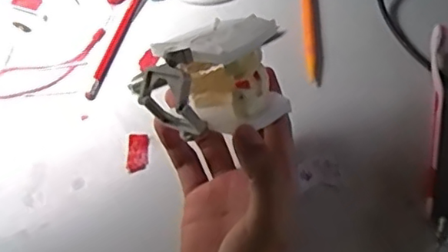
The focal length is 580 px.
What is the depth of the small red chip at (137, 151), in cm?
44.1
